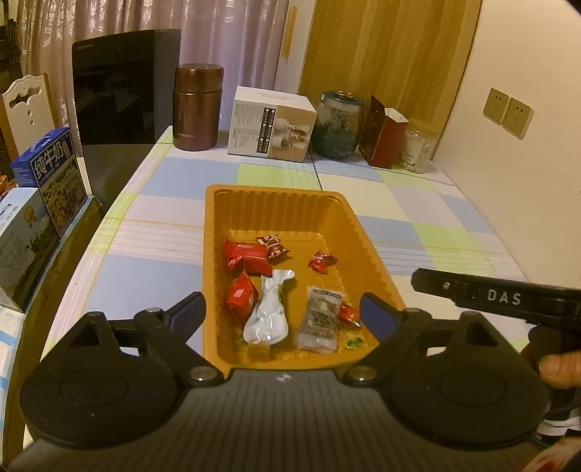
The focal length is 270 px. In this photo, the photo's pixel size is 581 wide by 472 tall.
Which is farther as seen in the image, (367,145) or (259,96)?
(367,145)

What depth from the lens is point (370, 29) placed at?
0.540 metres

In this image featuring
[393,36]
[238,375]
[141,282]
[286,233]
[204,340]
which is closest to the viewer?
[238,375]

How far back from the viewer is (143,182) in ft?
1.522

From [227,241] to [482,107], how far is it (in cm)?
77.4

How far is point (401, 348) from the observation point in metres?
0.069

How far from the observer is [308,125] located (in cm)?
56.7

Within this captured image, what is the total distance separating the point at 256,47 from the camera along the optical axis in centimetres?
121.3

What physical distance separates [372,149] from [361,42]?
29.7 centimetres

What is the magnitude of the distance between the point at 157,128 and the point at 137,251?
0.572 meters

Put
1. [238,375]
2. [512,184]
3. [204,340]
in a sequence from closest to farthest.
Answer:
1. [238,375]
2. [204,340]
3. [512,184]

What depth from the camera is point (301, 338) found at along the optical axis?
272 mm

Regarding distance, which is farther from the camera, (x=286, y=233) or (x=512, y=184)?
(x=512, y=184)

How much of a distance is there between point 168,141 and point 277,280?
0.475 m

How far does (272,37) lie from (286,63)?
1.575 feet

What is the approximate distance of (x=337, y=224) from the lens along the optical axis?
1.336ft

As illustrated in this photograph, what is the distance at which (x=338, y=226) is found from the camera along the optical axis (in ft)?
1.326

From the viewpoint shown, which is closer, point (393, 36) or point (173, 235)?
point (173, 235)

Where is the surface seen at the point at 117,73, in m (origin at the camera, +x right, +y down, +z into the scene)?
(-0.492, -0.466, 0.599)

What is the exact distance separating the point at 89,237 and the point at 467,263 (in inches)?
44.18

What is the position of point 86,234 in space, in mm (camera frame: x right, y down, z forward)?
(-695, 16, 782)

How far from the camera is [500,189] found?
531 millimetres

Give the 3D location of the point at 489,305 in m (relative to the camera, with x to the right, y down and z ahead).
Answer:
(0.133, 0.049, 0.131)
